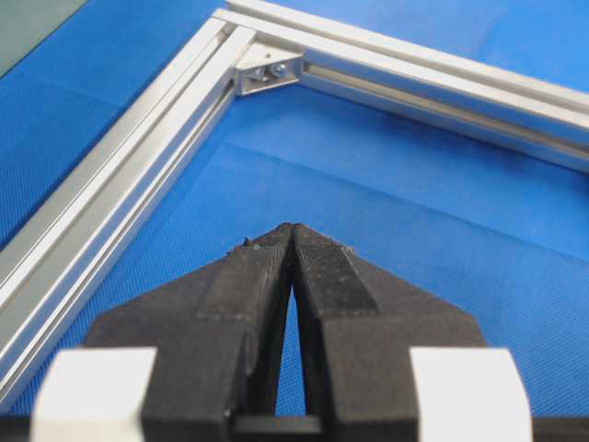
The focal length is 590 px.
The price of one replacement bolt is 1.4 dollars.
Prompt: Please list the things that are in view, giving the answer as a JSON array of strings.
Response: ["gripper fingers", "aluminium rails", "corner bracket", "blue surface"]

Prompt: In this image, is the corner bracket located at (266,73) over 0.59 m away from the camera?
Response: Nope.

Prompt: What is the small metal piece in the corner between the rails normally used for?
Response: Joining two rails at an angle

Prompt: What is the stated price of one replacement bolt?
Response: 1.4 dollars

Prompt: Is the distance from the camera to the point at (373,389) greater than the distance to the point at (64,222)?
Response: Nope.

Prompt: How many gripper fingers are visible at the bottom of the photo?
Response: There are two gripper fingers visible.

